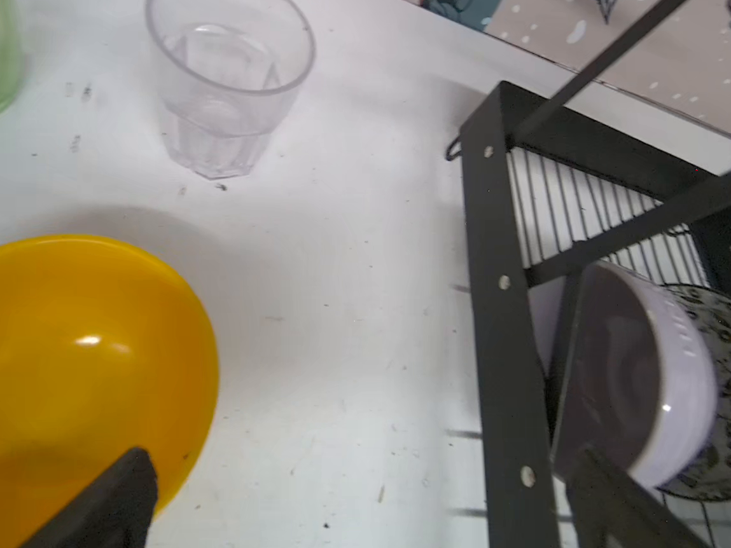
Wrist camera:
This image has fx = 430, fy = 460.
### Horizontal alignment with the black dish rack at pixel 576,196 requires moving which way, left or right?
right

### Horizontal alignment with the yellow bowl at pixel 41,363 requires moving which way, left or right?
left

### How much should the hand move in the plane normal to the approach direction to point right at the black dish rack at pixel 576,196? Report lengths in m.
0.214 metres right; 0.079 metres down

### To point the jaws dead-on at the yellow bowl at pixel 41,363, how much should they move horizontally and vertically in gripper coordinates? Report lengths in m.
0.138 metres left; 0.049 metres down

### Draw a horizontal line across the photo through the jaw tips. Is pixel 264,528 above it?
no

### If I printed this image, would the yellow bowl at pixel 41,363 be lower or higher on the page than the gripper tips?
higher

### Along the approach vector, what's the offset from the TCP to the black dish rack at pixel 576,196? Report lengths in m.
0.318 metres

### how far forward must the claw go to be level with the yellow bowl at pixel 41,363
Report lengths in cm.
8.3 centimetres

